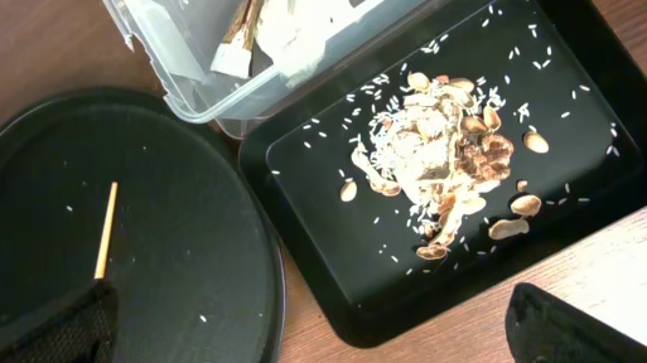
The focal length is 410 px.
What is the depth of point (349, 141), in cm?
34.1
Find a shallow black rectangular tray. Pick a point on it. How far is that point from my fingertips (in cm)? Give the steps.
Where the fingertips would meet: pixel (309, 303), depth ≈ 9.5 cm
Shallow black rectangular tray: pixel (352, 241), depth ≈ 34.0 cm
Ahead = object depth - fingertip depth = 34.0 - 9.5 = 24.5 cm
Right of the fingertips ≈ 3.5 cm
Down from the fingertips ≈ 3.8 cm
Straight-line distance = sqrt(ahead^2 + right^2 + down^2) = sqrt(24.5^2 + 3.5^2 + 3.8^2) = 25.0 cm
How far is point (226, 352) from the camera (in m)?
0.361
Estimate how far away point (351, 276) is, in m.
0.340
